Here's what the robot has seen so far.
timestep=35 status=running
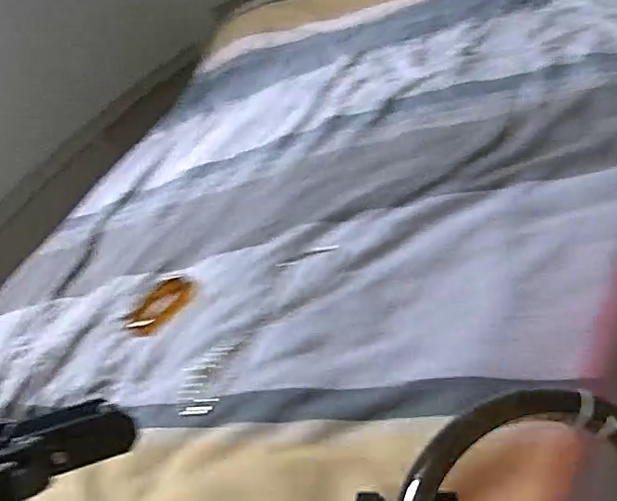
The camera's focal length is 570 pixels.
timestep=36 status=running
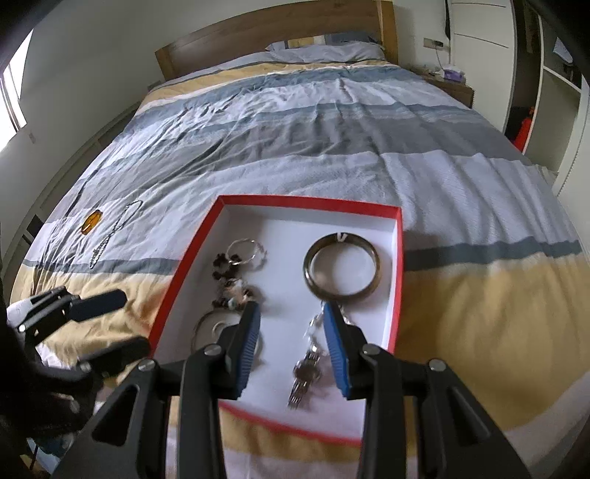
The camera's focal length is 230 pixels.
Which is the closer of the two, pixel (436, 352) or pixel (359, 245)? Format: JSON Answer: {"answer": "pixel (436, 352)"}
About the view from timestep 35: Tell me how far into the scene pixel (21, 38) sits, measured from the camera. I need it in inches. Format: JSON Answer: {"answer_in": 65.1}
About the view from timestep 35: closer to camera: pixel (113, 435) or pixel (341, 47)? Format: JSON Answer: {"answer": "pixel (113, 435)"}
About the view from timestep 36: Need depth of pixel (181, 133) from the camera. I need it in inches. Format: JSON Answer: {"answer_in": 22.2}
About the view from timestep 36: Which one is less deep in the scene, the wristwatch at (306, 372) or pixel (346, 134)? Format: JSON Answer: {"answer": "wristwatch at (306, 372)"}
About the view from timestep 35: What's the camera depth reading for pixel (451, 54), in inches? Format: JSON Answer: {"answer_in": 29.7}
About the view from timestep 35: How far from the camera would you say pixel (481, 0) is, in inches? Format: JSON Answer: {"answer_in": 38.6}
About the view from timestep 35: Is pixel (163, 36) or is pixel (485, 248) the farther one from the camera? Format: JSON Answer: {"answer": "pixel (163, 36)"}
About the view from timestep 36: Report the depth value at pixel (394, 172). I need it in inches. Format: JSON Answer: {"answer_in": 11.0}
